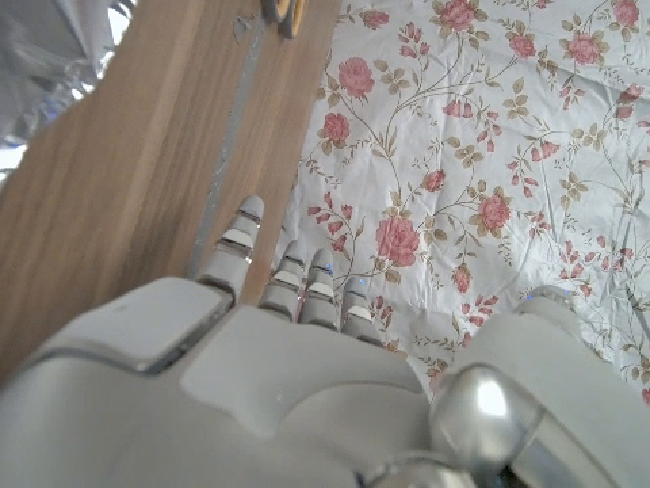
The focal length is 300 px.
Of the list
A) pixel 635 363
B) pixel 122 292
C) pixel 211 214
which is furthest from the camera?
pixel 635 363

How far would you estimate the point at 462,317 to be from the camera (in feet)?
1.666

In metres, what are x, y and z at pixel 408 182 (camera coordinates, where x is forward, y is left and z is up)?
(0.537, -0.153, 0.103)

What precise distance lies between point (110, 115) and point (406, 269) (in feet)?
1.493

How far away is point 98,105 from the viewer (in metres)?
0.134

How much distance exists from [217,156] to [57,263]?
129mm

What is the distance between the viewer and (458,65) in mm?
533

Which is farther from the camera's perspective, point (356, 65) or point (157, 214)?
point (356, 65)

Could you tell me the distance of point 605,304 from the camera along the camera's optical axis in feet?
1.656

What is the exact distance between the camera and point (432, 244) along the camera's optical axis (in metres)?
0.525

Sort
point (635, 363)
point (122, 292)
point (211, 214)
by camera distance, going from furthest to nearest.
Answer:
point (635, 363)
point (211, 214)
point (122, 292)

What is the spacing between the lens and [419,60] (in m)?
0.536

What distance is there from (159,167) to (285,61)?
21.1cm

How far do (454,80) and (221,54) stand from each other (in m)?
0.470

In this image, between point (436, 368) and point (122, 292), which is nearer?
point (122, 292)

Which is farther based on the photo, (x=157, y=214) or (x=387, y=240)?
(x=387, y=240)

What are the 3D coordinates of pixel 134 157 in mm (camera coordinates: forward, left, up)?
(160, 93, 39)

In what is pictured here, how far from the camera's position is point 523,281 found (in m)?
0.504

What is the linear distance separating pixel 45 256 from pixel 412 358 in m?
0.509

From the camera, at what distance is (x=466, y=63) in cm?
53.2

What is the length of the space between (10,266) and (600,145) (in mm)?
774

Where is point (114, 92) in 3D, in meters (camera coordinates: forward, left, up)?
(0.140, 0.089, 0.059)

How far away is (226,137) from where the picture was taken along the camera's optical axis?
0.248 m
